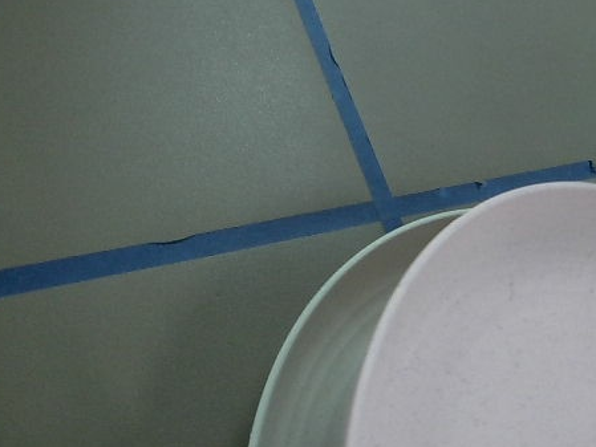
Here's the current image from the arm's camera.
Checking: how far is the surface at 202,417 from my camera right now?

0.223 meters

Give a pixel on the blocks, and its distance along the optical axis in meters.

I can't spot any blocks.

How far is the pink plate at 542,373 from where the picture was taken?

0.222 meters

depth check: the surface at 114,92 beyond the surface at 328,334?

yes

